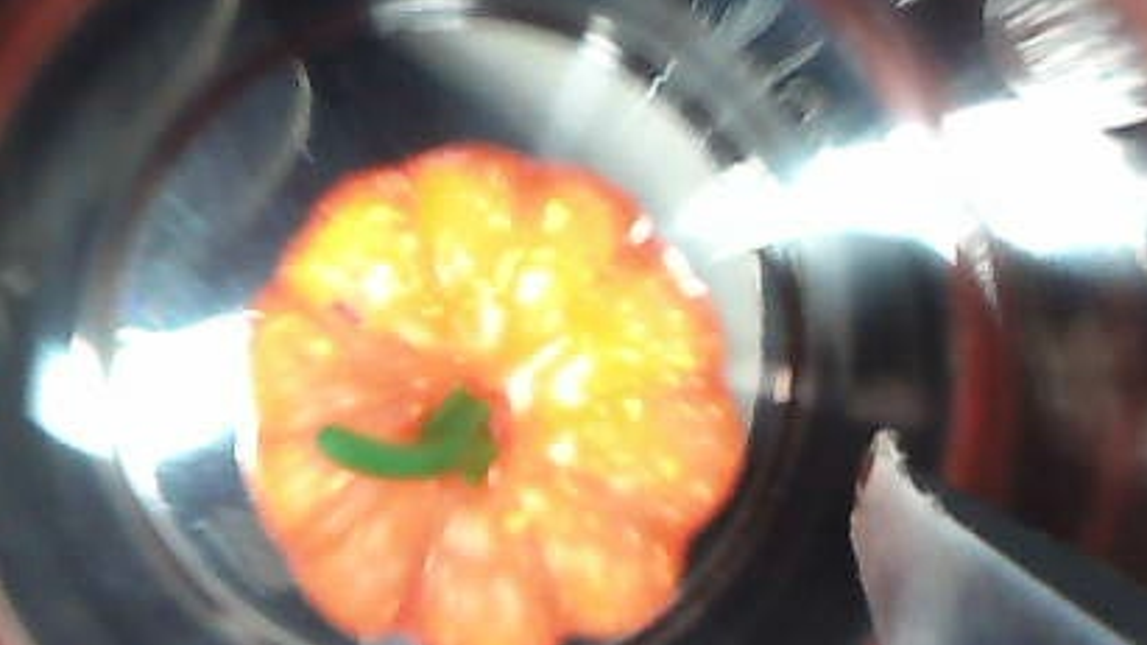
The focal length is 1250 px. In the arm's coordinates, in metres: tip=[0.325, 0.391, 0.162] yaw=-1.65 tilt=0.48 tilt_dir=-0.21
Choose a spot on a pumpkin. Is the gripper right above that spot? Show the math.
Pumpkin: at (500, 403)
Spot straight below the gripper: (400, 458)
Error right in the image ~ 0.013 m
Error up in the image ~ 0.008 m
Image right, in the arm's axes = (cos(yaw), sin(yaw)) = (cos(-1.65), sin(-1.65)) = (-0.079, -0.997)
Image up, in the arm's axes = (-sin(yaw), cos(yaw)) = (0.997, -0.079)
Move = error right * image right + error up * image up = 0.013 * (-0.079, -0.997) + 0.008 * (0.997, -0.079) = (0.007, -0.014) m
Target = tip + move = (0.325, 0.391) + (0.007, -0.014) = (0.332, 0.377) m
Distance to move = sqrt(0.007**2 + (-0.014)**2) = 0.016 m
Lined up (within 0.02 m)? 0.016 < 0.02, so yes
